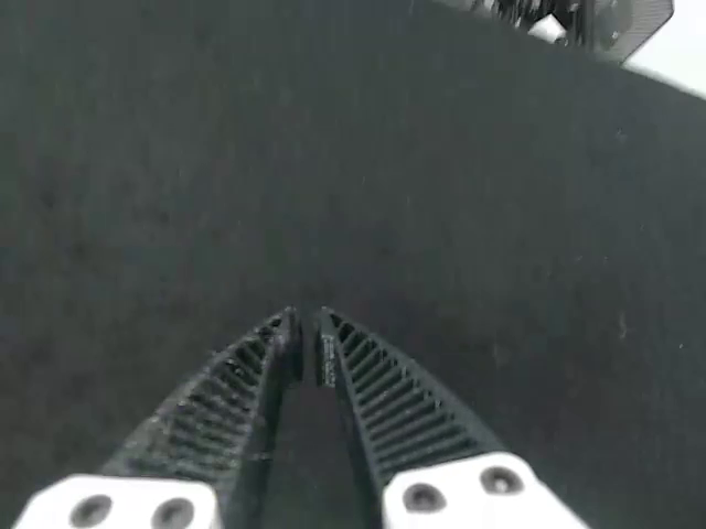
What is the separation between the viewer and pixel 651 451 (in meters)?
0.204

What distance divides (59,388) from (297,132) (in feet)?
0.460

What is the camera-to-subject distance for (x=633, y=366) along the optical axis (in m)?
0.215

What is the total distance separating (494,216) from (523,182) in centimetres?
2.5

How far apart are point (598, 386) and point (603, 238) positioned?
0.069m

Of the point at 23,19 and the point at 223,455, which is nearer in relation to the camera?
the point at 223,455

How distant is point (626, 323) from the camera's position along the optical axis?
22.1 cm

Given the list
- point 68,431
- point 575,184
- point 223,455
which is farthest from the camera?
point 575,184

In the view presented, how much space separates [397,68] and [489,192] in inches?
3.03

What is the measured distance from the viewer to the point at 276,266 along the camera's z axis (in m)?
0.206

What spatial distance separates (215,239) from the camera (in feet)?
0.677

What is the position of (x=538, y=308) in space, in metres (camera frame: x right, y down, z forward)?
(0.083, 0.021, 0.217)

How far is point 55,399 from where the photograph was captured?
0.178 meters

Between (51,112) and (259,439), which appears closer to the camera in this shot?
(259,439)

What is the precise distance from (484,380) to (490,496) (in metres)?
0.134

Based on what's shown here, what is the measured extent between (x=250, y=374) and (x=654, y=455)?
180 millimetres

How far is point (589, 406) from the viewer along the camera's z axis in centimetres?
20.6

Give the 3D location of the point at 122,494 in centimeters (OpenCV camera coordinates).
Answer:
(-3.2, 3.4, 7.3)

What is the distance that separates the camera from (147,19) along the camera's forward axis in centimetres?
23.6

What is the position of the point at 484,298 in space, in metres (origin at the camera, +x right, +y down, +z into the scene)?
(0.059, 0.017, 0.215)

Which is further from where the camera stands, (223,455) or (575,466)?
(575,466)

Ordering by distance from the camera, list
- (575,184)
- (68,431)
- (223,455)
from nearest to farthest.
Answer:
1. (223,455)
2. (68,431)
3. (575,184)

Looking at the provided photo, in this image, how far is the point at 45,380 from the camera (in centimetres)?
18.0
